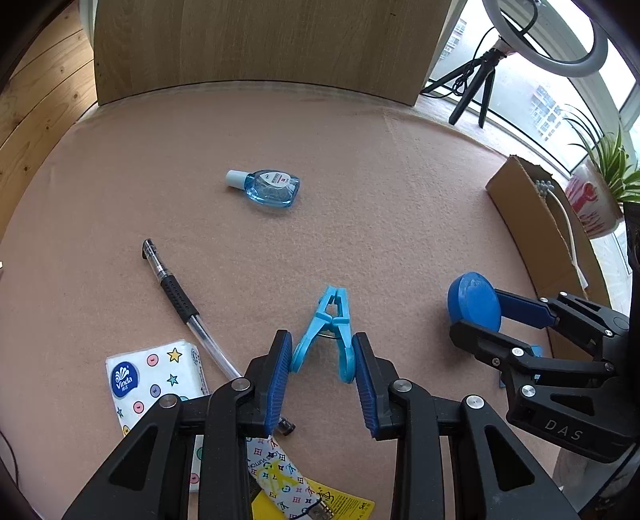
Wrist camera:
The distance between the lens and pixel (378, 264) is 0.169 m.
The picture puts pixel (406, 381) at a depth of 0.078 m.
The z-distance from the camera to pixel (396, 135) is 0.254 m.
